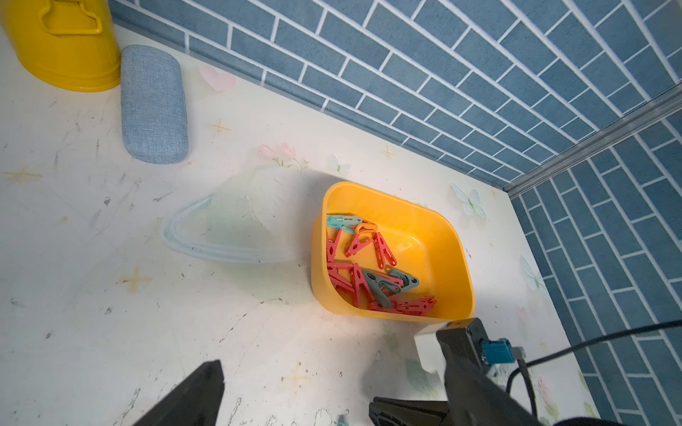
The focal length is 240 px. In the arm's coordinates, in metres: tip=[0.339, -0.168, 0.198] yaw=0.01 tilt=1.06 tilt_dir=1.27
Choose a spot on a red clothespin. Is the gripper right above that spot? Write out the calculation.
Red clothespin: pixel (382, 249)
Going straight down, the gripper lands at: (244, 367)
Error right in the image ~ 0.180 m
Error up in the image ~ 0.151 m
Image right, in the arm's axes = (cos(yaw), sin(yaw)) = (cos(0.01), sin(0.01)) = (1.000, 0.010)
Image up, in the arm's axes = (-sin(yaw), cos(yaw)) = (-0.010, 1.000)
Move = error right * image right + error up * image up = 0.180 * (1.000, 0.010) + 0.151 * (-0.010, 1.000) = (0.178, 0.153) m
New position = tip + move = (0.339, -0.168) + (0.178, 0.153) = (0.517, -0.015) m
Distance to move = sqrt(0.178**2 + 0.153**2) = 0.235 m
Lined up (within 0.02 m)? 0.235 >= 0.02, so no
